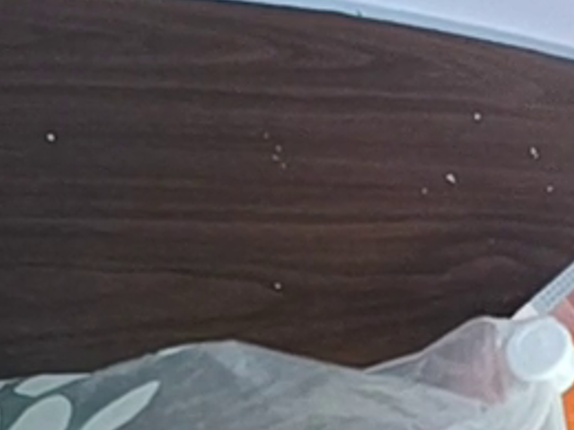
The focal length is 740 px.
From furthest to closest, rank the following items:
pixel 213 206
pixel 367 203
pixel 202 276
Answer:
pixel 367 203, pixel 213 206, pixel 202 276

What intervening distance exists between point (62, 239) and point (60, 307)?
4.0 centimetres

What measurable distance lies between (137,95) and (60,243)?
120mm

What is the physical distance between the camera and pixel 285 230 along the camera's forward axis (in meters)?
0.442

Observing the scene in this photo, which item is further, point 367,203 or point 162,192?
point 367,203

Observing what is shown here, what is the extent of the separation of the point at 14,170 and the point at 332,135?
214 mm

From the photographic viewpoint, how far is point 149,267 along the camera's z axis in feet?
1.276

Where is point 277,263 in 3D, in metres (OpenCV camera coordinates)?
(-0.006, 0.028, 0.425)

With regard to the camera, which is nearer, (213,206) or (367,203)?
(213,206)

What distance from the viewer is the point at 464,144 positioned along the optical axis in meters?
0.563

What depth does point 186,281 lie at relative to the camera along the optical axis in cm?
39.3

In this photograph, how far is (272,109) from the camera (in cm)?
49.4

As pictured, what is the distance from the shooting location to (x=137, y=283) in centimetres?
38.1

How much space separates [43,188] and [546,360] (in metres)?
0.311

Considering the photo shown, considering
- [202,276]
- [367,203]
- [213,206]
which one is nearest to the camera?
[202,276]

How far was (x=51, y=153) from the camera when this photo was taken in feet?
1.326

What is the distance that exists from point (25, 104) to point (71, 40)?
0.212ft

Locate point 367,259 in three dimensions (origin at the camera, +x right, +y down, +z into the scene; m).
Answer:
(0.050, 0.027, 0.456)

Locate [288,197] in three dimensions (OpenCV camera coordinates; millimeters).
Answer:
(1, -11, 456)

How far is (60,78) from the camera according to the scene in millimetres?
436

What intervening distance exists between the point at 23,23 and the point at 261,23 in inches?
6.89

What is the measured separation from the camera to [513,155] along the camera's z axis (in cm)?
58.4
